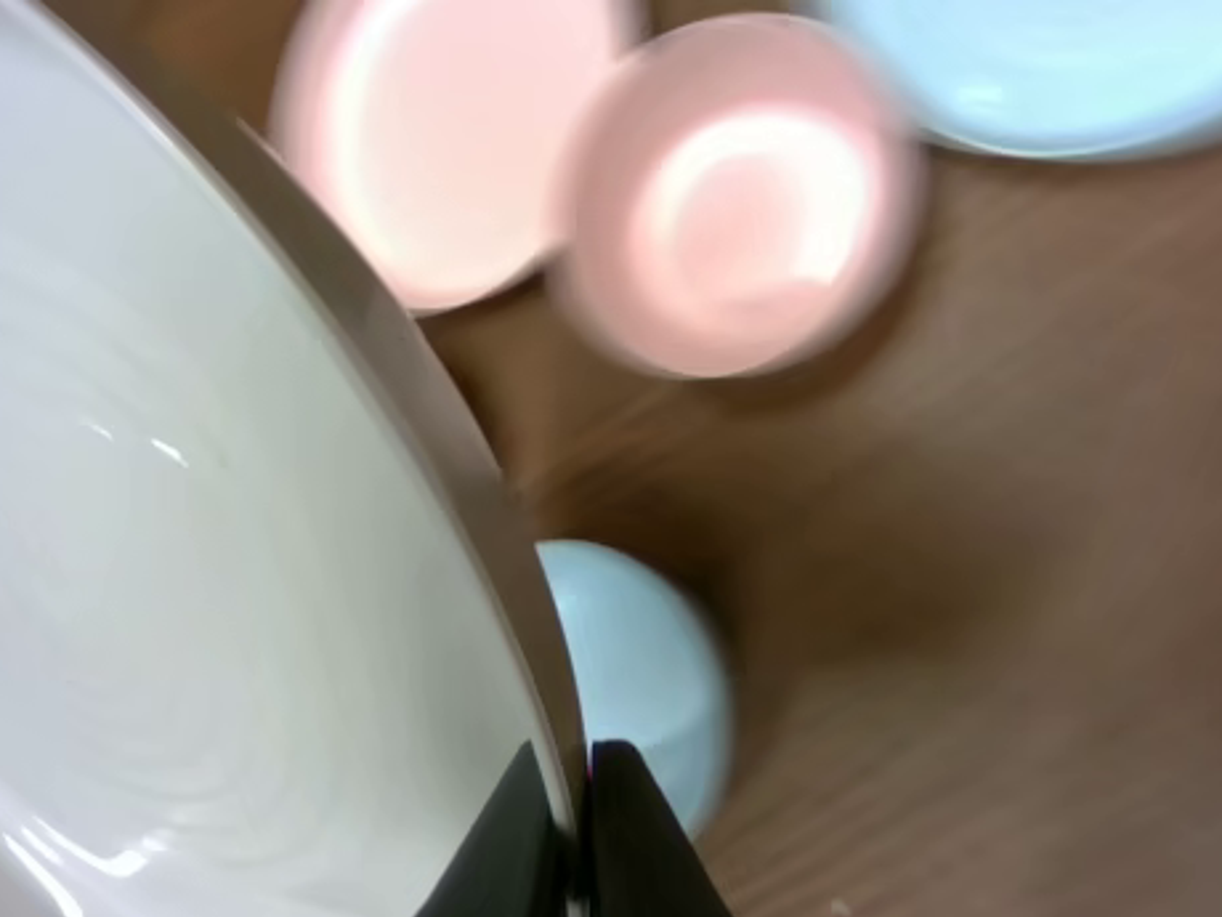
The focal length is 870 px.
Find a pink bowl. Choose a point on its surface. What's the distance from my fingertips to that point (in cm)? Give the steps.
Where the fingertips would meet: pixel (567, 791), depth ≈ 9.5 cm
Pink bowl: pixel (739, 203), depth ≈ 32.2 cm
Ahead = object depth - fingertip depth = 32.2 - 9.5 = 22.7 cm
Right of the fingertips ≈ 6.4 cm
Down from the fingertips ≈ -13.6 cm
Straight-line distance = √(ahead² + right² + down²) = √(22.7² + 6.4² + (-13.6)²) = 27.2 cm
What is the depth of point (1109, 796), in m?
0.266
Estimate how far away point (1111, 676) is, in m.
0.266
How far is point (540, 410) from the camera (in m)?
0.369
